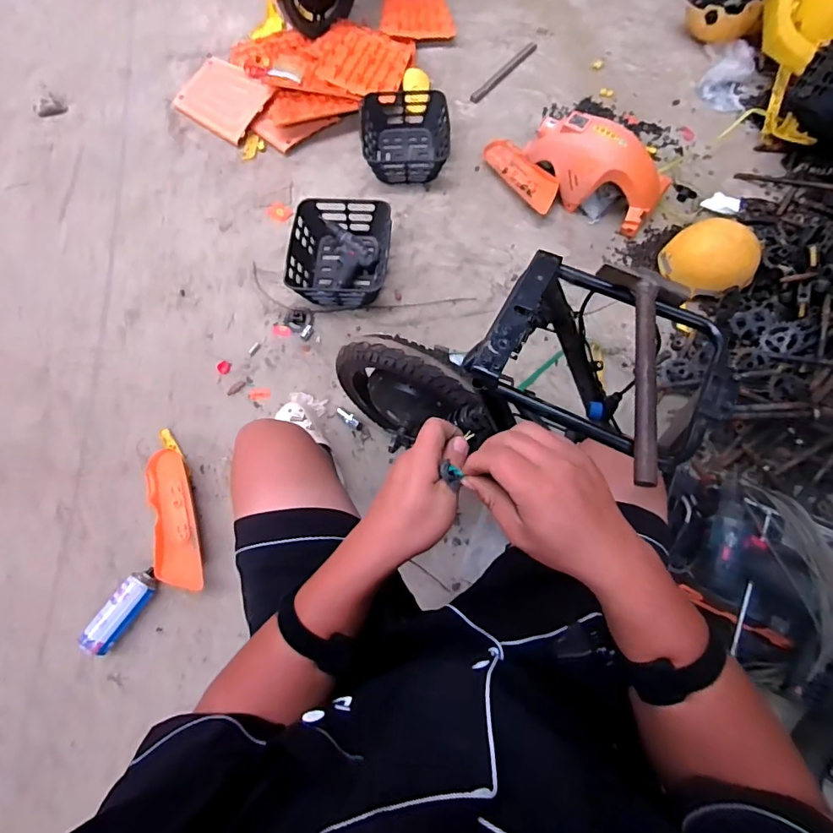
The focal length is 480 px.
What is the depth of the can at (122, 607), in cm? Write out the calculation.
Edges: (152, 571), (86, 652)
Physical size ≈ 23.1 cm
Apparent size = sqrt((152 - 86)^2 + (652 - 571)^2) = 104 px
Distance from the camera = focal length * physical size / apparent size = 480 * 23.1 / 104 = 106.6 cm
